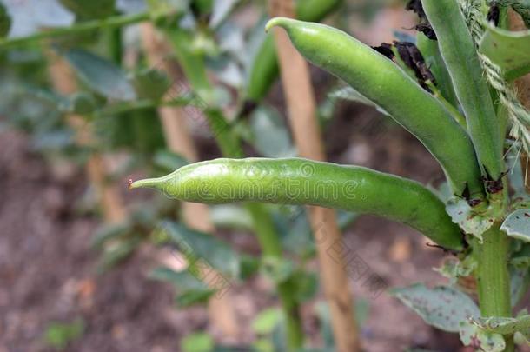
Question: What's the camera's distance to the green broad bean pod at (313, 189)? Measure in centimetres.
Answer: 40.8 cm

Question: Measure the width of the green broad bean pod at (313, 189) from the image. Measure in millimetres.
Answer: 16 mm

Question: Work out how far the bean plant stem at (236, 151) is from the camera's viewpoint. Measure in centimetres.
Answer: 65.7 cm

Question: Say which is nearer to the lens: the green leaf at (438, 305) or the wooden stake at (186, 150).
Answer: the green leaf

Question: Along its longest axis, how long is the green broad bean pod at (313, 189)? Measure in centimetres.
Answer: 13.1 cm

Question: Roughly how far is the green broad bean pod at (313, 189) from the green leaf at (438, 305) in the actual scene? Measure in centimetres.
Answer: 10.9 cm

